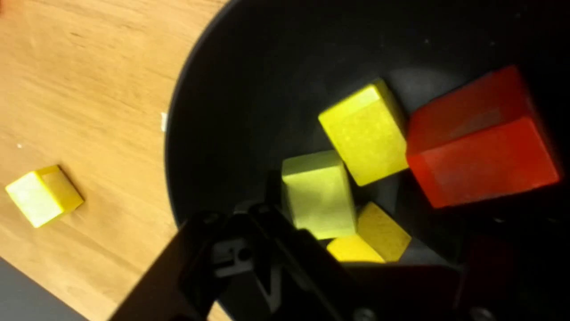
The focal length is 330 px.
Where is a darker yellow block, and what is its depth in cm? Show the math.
Position in the image: (384, 232)
Edge pixels: (359, 212), (403, 253)
Size in pixels = sqrt((403 - 359)^2 + (253 - 212)^2) = 60 px
True size ≈ 2.9 cm
Distance from the camera = focal length * true size / size in pixels = 330 * 2.9 / 60 = 15.9 cm
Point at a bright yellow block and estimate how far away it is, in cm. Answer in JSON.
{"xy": [365, 134], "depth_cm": 13.8}
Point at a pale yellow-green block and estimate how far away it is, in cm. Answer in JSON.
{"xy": [319, 201], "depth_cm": 15.3}
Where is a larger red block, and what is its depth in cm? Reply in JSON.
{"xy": [483, 138], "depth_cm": 10.2}
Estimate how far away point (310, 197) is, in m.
0.153
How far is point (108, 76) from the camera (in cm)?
21.8
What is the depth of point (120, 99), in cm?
22.2
